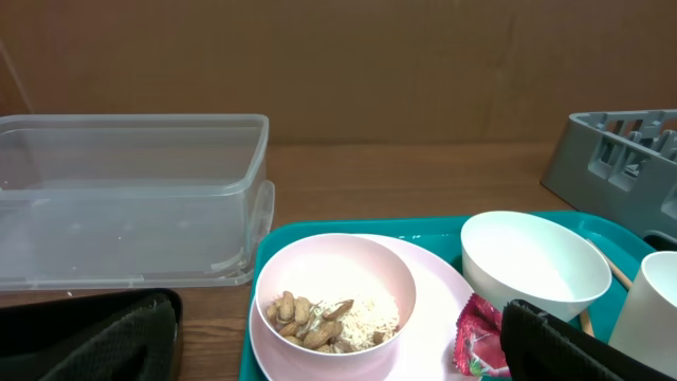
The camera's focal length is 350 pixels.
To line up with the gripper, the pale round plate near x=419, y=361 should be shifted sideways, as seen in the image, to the left.
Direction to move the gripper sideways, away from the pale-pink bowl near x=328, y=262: right.
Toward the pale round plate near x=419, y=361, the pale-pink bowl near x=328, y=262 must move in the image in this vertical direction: down.
